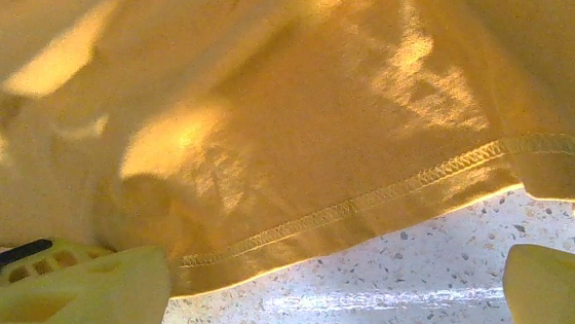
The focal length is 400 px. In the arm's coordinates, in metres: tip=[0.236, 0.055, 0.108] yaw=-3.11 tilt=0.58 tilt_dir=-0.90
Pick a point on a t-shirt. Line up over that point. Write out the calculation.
T-shirt: at (268, 68)
Going straight down, the gripper lands at: (413, 189)
Error right in the image ~ -0.074 m
Error up in the image ~ 0.059 m
Image right, in the arm's axes = (cos(yaw), sin(yaw)) = (cos(-3.11), sin(-3.11)) = (-1.000, -0.032)
Image up, in the arm's axes = (-sin(yaw), cos(yaw)) = (0.032, -1.000)
Move = error right * image right + error up * image up = -0.074 * (-1.000, -0.032) + 0.059 * (0.032, -1.000) = (0.076, -0.057) m
New position = tip + move = (0.236, 0.055) + (0.076, -0.057) = (0.312, -0.002) m
Distance to move = sqrt(0.076**2 + (-0.057)**2) = 0.095 m
Already lined up (within 0.02 m)? 0.095 >= 0.02, so no
